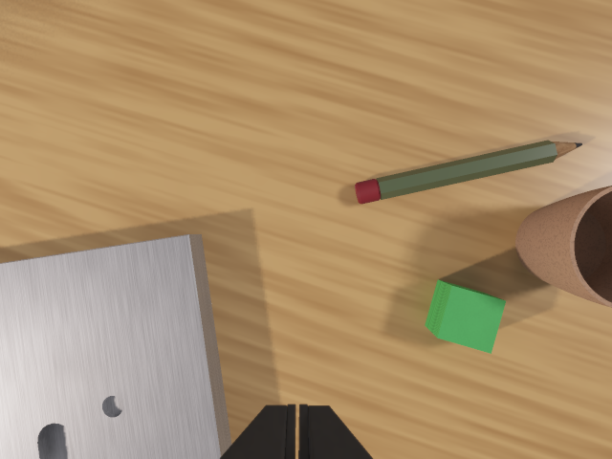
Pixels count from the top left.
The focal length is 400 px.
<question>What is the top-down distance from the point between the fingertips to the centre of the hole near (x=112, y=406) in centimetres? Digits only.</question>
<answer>10.4</answer>
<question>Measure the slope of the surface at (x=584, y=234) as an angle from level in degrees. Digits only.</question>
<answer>0</answer>
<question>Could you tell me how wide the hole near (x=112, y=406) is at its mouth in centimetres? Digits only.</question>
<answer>1.0</answer>
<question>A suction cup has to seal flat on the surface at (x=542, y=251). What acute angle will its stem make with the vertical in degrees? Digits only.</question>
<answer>85</answer>
